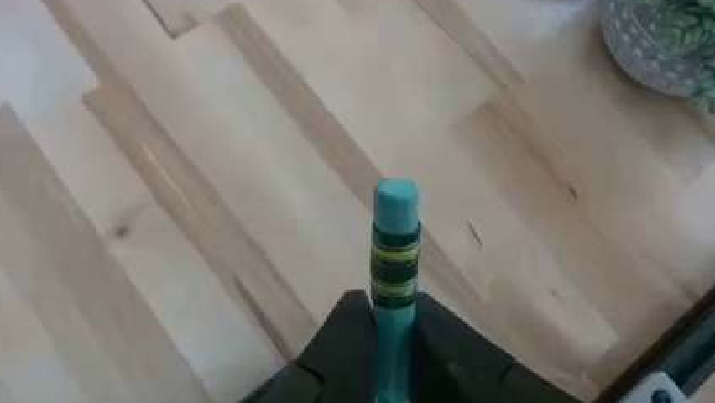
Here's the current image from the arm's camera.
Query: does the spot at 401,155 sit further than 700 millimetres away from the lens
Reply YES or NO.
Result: NO
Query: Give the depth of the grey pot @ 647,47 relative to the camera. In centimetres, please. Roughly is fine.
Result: around 28 centimetres
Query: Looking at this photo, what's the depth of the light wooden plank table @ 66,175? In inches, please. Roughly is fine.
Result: around 11 inches
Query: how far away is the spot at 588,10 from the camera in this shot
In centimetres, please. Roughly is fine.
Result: around 32 centimetres
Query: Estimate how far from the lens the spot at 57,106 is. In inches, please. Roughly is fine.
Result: around 11 inches
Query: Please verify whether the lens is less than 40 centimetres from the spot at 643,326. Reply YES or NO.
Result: YES
